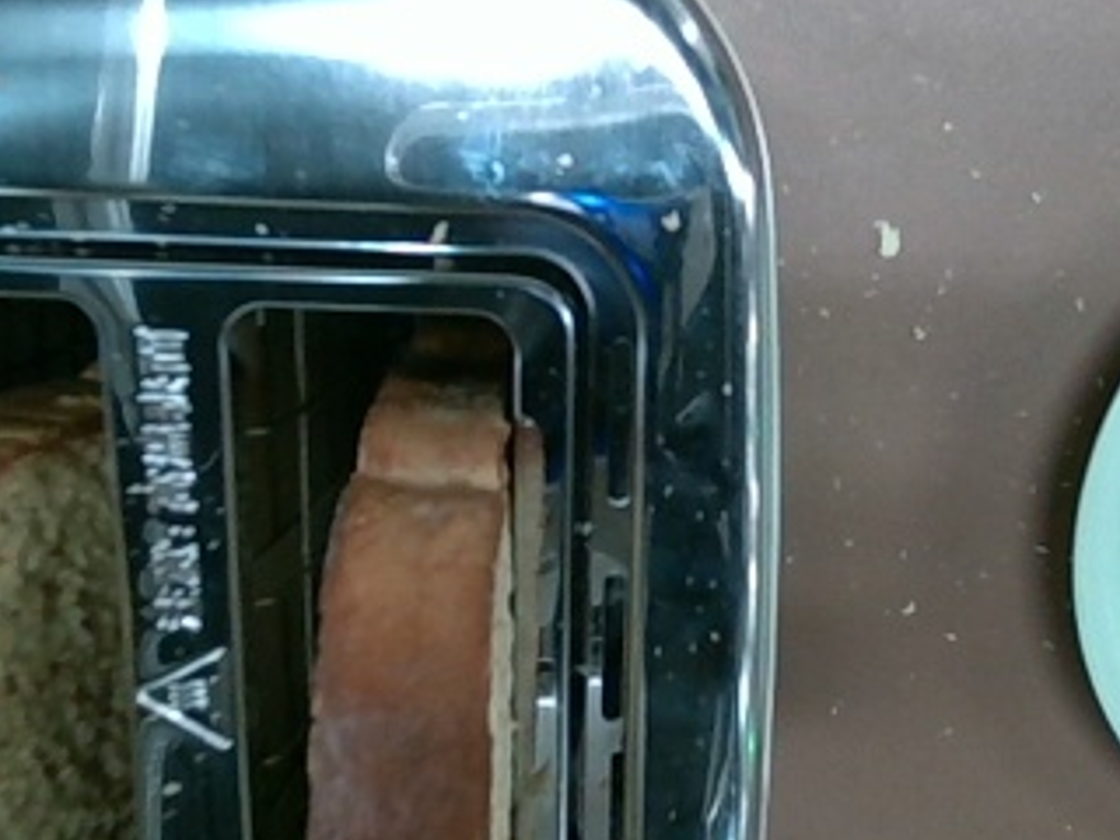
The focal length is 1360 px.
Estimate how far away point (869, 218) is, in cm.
34.3
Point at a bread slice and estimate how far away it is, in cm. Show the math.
Position in the image: (411, 831)
Endpoints: (309, 825), (508, 827)
Size in pixels = √((508 - 309)² + (827 - 825)²) = 199 px
Actual size ≈ 2.0 cm
Depth = focal length · actual size / size in pixels = 1360 · 2.0 / 199 = 13.7 cm
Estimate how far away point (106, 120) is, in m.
0.158
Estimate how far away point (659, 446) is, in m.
0.171
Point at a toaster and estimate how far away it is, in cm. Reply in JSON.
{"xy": [183, 106], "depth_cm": 15.7}
